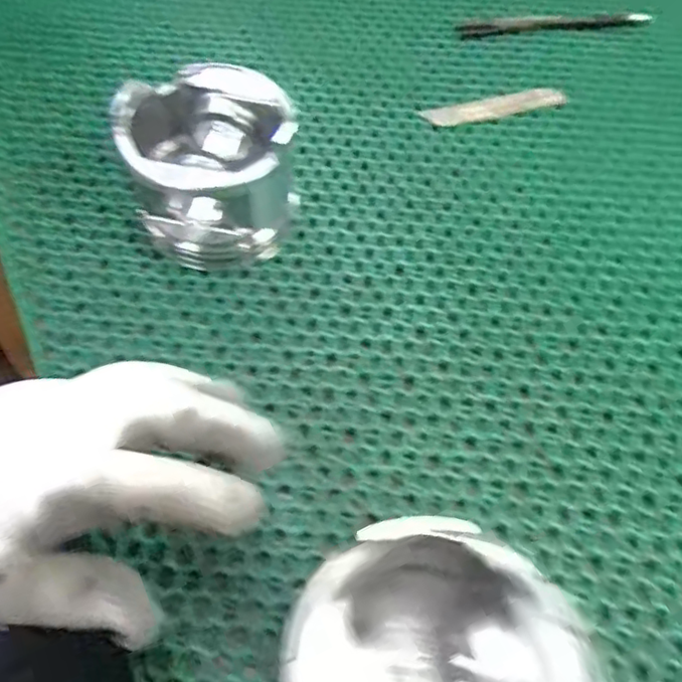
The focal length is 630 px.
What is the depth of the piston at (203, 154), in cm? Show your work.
Edges: (203, 62), (203, 270)
Real size ≈ 11.8 cm
Apparent size = 270 - 62 = 208 px
Distance from the camera = focal length · real size / apparent size = 630 · 11.8 / 208 = 35.7 cm
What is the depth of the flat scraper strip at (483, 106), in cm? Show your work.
Edges: (427, 122), (565, 94)
Real size ≈ 9.9 cm
Apparent size = √((565 - 427)² + (122 - 94)²) = 141 px
Distance from the camera = focal length · real size / apparent size = 630 · 9.9 / 141 = 44.2 cm
